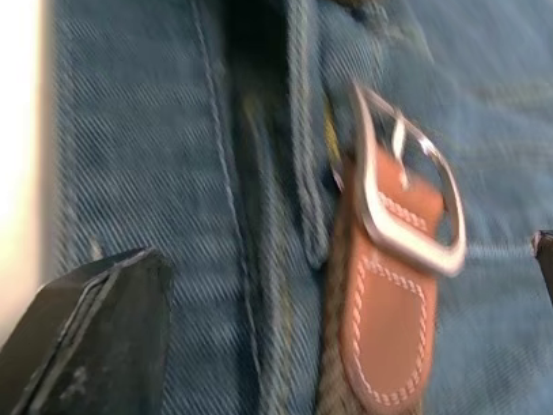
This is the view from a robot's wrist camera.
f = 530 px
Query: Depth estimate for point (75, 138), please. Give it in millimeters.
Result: 127 millimetres.
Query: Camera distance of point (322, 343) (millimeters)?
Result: 112 millimetres.
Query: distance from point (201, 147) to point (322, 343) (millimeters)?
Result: 58 millimetres.
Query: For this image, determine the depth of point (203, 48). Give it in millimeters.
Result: 152 millimetres.
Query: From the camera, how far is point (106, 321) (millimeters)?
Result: 72 millimetres.
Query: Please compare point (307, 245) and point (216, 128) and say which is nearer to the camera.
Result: Point (307, 245).
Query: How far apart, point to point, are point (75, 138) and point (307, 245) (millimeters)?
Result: 59 millimetres.
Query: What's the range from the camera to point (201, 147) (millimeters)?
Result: 139 millimetres.
